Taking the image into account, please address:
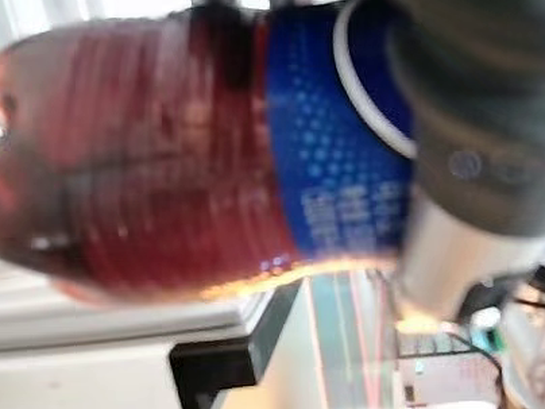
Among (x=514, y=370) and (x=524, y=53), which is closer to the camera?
(x=524, y=53)

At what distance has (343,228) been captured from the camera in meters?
0.085

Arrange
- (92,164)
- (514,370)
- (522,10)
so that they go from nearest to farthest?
1. (522,10)
2. (92,164)
3. (514,370)

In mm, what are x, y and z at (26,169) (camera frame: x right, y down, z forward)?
(-48, -7, 93)

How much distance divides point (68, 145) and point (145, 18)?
1.24 inches

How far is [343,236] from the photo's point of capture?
0.086 meters

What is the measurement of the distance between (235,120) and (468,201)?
0.046 meters

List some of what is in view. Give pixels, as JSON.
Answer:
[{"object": "bottle", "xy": [171, 161]}]

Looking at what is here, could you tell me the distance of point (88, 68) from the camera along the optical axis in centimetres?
9.3

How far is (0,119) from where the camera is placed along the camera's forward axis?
3.95 inches

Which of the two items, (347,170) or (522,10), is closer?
(522,10)

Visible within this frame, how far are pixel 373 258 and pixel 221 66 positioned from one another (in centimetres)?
5.0

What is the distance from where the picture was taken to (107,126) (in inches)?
3.50

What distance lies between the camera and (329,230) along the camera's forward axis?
86mm

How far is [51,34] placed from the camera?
100 mm

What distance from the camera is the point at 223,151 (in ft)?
0.277

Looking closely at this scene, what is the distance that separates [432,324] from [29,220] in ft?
0.296

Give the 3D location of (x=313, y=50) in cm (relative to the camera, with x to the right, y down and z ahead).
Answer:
(0.8, -3.0, 8.1)
